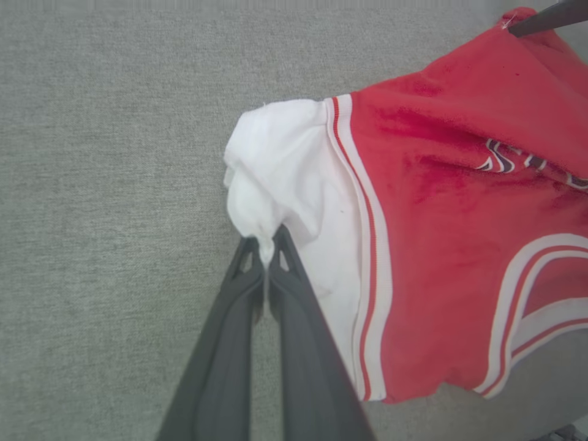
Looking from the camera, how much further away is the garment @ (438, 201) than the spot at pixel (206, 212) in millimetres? 30 mm
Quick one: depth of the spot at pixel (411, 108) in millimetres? 181 mm
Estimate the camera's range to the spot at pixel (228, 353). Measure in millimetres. 61 mm
